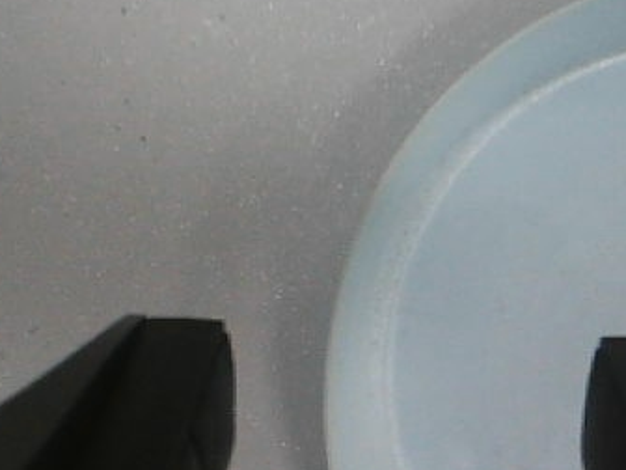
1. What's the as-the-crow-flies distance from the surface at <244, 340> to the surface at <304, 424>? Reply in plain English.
About 0.02 m.
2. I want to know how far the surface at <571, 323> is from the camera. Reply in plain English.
0.21 m.
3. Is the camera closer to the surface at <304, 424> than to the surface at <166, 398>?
No.
